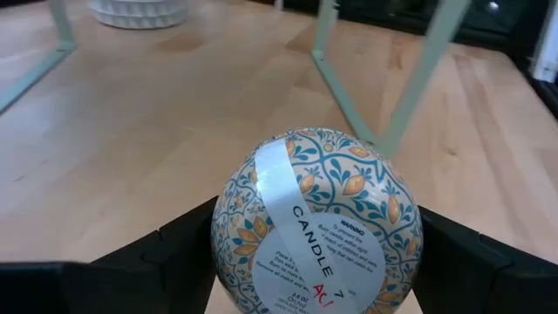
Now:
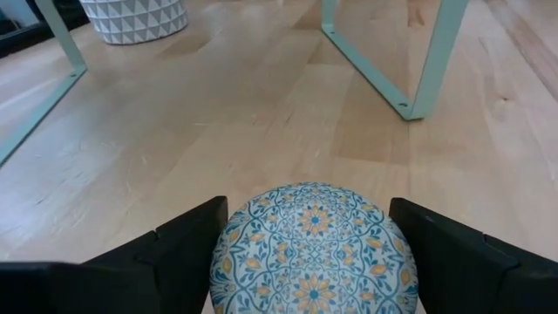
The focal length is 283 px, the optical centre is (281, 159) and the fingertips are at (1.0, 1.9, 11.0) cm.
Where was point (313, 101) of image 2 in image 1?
[293, 125]
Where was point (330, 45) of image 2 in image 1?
[317, 72]
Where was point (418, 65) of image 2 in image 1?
[388, 109]
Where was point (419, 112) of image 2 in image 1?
[383, 152]
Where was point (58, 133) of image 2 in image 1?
[40, 111]
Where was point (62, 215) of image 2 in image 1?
[40, 196]
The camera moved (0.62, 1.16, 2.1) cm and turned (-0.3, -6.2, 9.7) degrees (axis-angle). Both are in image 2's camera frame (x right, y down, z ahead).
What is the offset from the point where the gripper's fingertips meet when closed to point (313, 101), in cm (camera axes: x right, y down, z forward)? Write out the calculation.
In image 1: (293, 125)
Lens distortion: small
Corrected for the turn = (293, 125) rotated by (0.3, 6.2, -9.7) degrees = (318, 119)
Disparity in y = 119 - 101 = 18 px
Pixels from centre = 119 - 159 = -40 px
Depth = (focal length * move down - pixels from centre * move ahead) / disparity = (283 * 1.16 - (-40) * 2.1) / 18 = (328.28 - (-84)) / 18 = 412.28 / 18 = 22.9 cm
Right of the camera = (x - centre x) * depth / focal length = (313 - 281) * 22.9 / 283 = 2.6 cm
Down from the camera = (y - centre y) * depth / focal length = (101 - 159) * 22.9 / 283 = -4.7 cm
From the fingertips = (right, down, depth) - fingertips = (2.6, -4.7, 22.9) - (1.0, 1.9, 11.0) = (1.6, -6.6, 11.9) cm
Between the fingers? no
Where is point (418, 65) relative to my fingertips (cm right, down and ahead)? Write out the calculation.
In image 1: (388, 109)
Lens distortion: small
Corrected for the turn = (388, 109) rotated by (0.3, 6.2, -9.7) degrees = (414, 84)
Disparity in y = 84 - 65 = 19 px
Pixels from centre = 84 - 159 = -75 px
Depth = (focal length * move down - pixels from centre * move ahead) / disparity = (283 * 1.16 - (-75) * 2.1) / 19 = (328.28 - (-157.5)) / 19 = 485.78 / 19 = 25.6 cm
Right of the camera = (x - centre x) * depth / focal length = (418 - 281) * 25.6 / 283 = 12.4 cm
Down from the camera = (y - centre y) * depth / focal length = (65 - 159) * 25.6 / 283 = -8.5 cm
From the fingertips = (right, down, depth) - fingertips = (12.4, -8.5, 25.6) - (1.0, 1.9, 11.0) = (11.4, -10.4, 14.6) cm
Between the fingers? no
